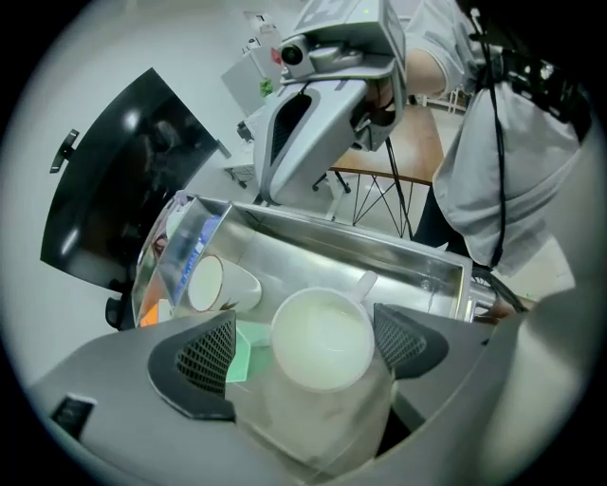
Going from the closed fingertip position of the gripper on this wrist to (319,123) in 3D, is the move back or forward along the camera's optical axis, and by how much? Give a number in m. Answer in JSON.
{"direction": "back", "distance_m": 0.021}

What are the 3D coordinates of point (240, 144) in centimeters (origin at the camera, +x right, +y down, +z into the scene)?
(-71.2, -103.9, 131.8)

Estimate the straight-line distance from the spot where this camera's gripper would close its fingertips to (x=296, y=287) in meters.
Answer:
0.112

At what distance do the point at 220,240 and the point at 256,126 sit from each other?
1090mm

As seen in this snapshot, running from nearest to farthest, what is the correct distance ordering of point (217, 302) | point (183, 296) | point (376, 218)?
point (217, 302), point (183, 296), point (376, 218)

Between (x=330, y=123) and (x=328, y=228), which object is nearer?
(x=330, y=123)

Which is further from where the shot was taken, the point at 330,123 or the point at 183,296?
the point at 183,296

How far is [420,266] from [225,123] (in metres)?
1.887

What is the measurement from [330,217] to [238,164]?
0.953 meters

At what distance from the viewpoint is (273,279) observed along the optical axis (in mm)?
237

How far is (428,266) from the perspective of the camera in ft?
0.387

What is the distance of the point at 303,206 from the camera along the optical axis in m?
1.485

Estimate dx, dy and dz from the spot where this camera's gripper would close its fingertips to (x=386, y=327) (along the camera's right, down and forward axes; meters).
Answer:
(0.027, -0.015, -0.058)

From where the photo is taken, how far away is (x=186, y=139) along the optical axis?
598 mm

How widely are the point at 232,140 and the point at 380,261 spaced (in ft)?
6.003

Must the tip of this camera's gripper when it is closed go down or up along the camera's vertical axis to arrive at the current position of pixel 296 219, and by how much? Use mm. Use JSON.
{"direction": "up", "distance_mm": 78}

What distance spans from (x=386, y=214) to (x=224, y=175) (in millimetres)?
1678

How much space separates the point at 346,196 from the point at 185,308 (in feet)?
4.757

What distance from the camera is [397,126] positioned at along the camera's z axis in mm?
683

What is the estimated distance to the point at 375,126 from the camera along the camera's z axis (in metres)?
0.123

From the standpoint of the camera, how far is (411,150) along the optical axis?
575 millimetres

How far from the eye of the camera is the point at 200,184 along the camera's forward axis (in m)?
1.167

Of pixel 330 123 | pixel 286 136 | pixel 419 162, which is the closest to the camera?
pixel 330 123

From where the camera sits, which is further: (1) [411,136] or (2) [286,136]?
(1) [411,136]

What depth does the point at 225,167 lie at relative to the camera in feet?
3.908

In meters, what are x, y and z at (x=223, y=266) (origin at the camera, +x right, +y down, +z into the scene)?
(-0.100, 0.032, 0.159)

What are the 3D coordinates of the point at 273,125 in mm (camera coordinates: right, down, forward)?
(-30, -107, 112)
